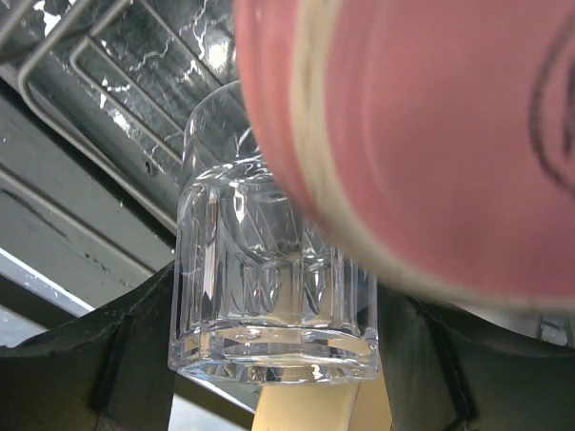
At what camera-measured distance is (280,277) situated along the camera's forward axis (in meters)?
0.11

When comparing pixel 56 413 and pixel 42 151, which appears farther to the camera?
pixel 42 151

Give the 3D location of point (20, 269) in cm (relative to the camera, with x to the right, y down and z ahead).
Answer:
(-21.8, 4.4, 30.0)

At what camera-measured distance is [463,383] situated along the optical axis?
6.4 centimetres

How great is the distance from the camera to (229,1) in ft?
0.52

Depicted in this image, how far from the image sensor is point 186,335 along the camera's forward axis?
0.351ft

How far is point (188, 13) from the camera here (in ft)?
0.53

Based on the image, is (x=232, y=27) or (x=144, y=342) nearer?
(x=144, y=342)

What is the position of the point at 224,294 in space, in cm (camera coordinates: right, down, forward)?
(-1.8, 2.3, 10.8)

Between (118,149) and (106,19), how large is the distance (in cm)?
7.5

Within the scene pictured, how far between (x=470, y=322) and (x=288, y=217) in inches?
2.14

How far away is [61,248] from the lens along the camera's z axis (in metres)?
0.28

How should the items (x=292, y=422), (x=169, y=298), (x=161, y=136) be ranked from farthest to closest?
(x=161, y=136)
(x=292, y=422)
(x=169, y=298)

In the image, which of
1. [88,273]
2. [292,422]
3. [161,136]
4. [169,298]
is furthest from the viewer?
[88,273]

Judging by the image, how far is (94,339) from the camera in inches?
2.84

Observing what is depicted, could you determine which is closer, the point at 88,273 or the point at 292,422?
the point at 292,422

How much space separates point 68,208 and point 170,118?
0.359ft

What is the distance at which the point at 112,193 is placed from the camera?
0.791 feet

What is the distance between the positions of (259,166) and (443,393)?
7.7cm

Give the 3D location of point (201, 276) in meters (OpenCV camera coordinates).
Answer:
(-0.026, 0.018, 0.113)

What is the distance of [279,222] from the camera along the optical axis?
0.11 meters

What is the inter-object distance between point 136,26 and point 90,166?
0.10 meters

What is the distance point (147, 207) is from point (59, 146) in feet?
0.21
